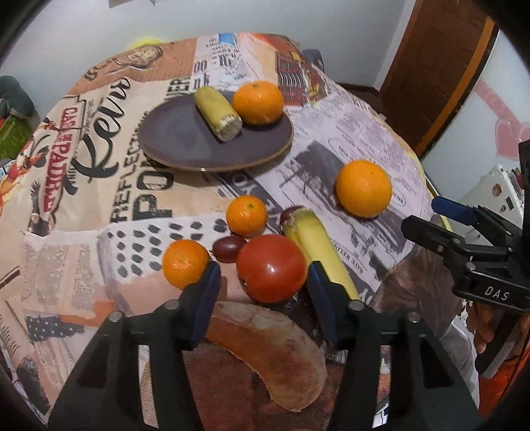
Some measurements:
(1) which one is more distant the tomato @ column 271, row 265 or the orange @ column 363, row 187
[1] the tomato
[2] the orange
Solution: 2
(2) How wide must the gripper open to fit around the tomato @ column 271, row 265?
[1] 4.1 cm
[2] 2.6 cm
Solution: 1
(3) Find the depth of the dark purple plate @ column 175, row 135.
[1] 186.6 cm
[2] 44.7 cm
[3] 21.9 cm
[4] 91.3 cm
Solution: 3
